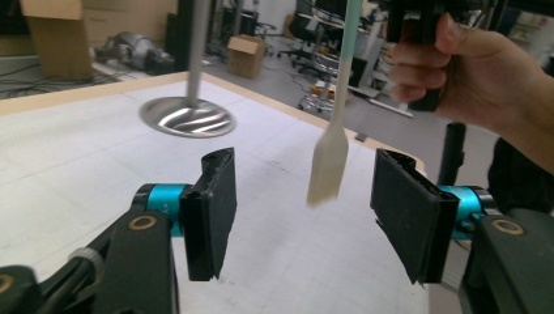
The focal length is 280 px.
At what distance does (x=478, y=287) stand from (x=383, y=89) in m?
4.303

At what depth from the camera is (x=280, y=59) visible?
4394 millimetres

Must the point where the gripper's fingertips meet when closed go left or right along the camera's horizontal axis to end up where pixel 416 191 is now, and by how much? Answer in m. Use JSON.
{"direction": "right", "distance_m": 0.026}

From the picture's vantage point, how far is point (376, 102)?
338.4 centimetres

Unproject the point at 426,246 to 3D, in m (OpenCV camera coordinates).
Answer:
(0.036, 0.021, 0.067)

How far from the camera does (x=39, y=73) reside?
1991mm

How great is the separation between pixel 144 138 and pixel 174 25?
3183mm

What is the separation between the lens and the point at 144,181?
30.2 centimetres

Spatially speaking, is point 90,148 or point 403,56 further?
point 90,148

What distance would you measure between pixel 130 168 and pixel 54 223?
0.095m

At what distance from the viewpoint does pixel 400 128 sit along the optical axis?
2.893 m

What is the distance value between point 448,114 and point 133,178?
318 millimetres

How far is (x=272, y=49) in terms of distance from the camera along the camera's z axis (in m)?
4.737

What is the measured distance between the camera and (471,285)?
67mm

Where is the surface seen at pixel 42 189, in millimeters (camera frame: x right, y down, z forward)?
(-218, 30, 261)

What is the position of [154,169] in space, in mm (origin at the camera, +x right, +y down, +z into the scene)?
(-140, 14, 324)

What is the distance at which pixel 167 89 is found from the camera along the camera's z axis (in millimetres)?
540

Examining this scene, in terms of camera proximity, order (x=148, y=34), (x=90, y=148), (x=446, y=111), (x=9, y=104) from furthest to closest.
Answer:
(x=148, y=34) → (x=9, y=104) → (x=90, y=148) → (x=446, y=111)

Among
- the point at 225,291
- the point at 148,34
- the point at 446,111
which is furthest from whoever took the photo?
the point at 148,34

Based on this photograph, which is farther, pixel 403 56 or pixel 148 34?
pixel 148 34

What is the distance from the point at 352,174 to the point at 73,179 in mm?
345

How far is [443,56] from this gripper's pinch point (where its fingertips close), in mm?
173

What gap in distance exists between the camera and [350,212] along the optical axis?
0.342 m

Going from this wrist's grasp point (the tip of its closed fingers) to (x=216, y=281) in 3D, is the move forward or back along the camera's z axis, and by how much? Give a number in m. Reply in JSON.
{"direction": "forward", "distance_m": 0.109}

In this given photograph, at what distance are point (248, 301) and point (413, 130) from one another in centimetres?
313.4

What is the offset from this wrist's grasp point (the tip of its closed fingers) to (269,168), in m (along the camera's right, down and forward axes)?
(-0.020, 0.007, 0.272)

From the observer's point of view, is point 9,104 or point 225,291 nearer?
point 225,291
